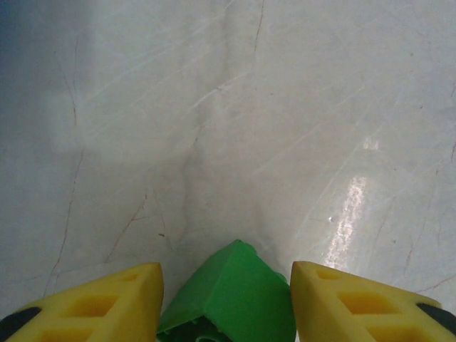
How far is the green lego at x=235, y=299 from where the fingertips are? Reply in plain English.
The straight-line distance between the gripper tips and the green lego at x=235, y=299 is 1.3 centimetres.

